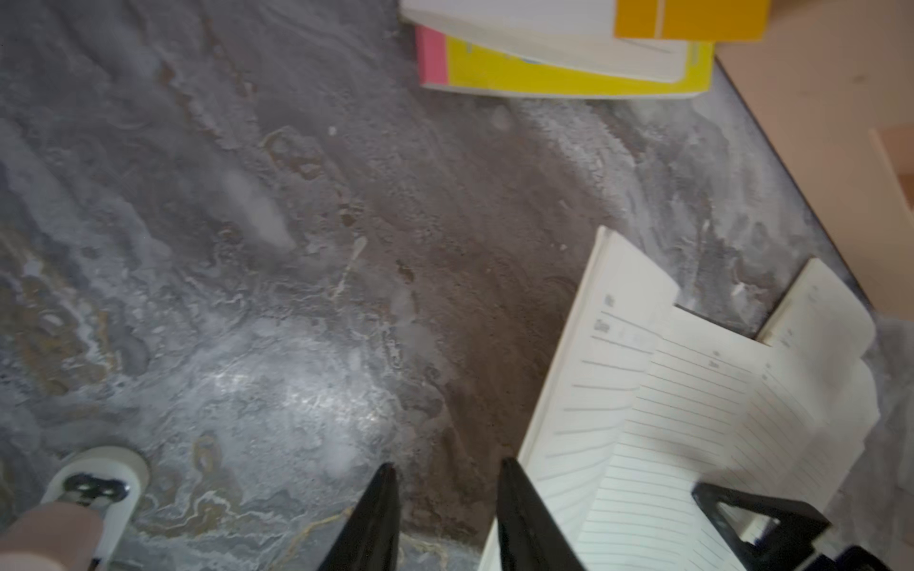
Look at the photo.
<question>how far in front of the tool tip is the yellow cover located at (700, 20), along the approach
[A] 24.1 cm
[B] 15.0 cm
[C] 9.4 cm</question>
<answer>C</answer>
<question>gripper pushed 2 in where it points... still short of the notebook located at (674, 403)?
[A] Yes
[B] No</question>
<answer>A</answer>
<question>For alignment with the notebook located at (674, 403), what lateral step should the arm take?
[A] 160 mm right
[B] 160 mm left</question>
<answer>A</answer>
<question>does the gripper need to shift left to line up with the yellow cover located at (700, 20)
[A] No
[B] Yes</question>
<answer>A</answer>
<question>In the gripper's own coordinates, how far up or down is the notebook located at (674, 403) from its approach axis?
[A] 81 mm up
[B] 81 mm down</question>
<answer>B</answer>
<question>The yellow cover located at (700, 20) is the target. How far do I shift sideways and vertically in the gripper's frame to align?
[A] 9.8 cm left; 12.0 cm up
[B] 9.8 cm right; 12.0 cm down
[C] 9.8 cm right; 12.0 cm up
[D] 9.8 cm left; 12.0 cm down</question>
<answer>C</answer>
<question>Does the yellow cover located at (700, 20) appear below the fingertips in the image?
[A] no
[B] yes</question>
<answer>A</answer>
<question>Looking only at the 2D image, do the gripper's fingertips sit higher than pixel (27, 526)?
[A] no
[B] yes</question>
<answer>B</answer>
